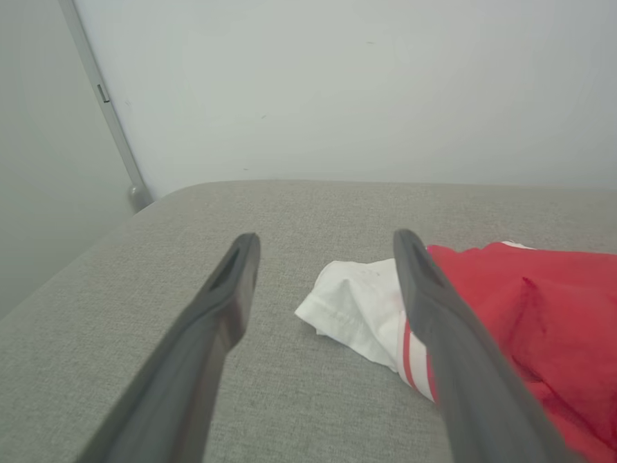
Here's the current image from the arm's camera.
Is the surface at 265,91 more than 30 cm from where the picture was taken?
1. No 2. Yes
2

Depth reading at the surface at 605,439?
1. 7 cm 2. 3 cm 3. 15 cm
3

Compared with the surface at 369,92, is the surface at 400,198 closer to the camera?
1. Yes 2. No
1

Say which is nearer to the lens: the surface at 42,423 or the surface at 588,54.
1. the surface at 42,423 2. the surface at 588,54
1

